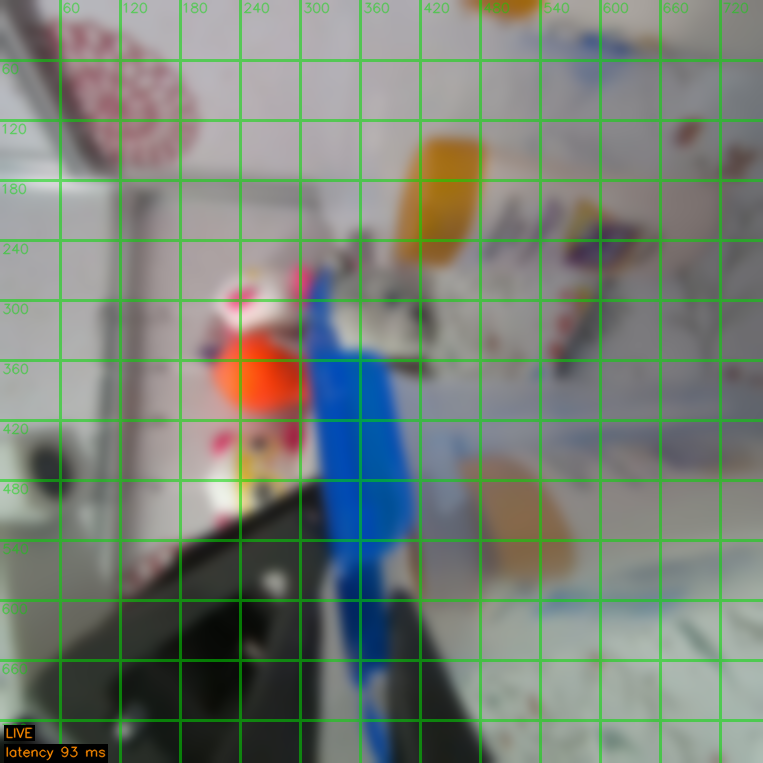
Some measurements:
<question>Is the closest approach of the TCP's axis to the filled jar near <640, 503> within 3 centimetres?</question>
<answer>No.</answer>
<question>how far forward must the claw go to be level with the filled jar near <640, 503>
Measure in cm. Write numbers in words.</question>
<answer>Two centimetres.</answer>
